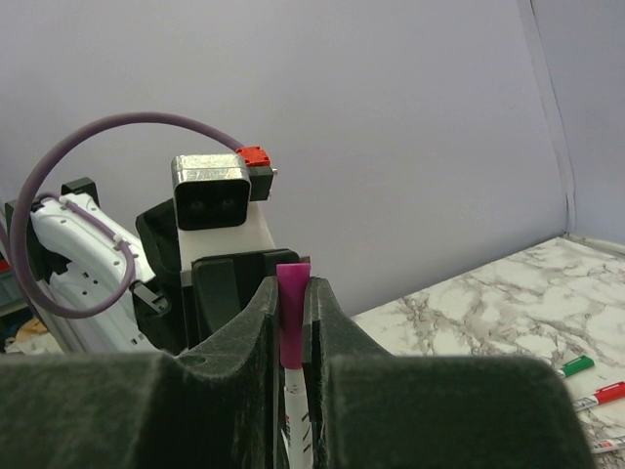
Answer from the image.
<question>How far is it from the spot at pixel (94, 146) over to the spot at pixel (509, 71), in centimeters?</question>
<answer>Close to 77.7cm.</answer>
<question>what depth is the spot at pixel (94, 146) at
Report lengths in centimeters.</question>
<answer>Close to 66.2cm.</answer>
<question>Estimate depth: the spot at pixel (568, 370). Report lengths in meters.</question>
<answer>Looks like 0.474m.</answer>
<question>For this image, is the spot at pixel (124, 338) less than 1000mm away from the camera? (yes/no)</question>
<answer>yes</answer>
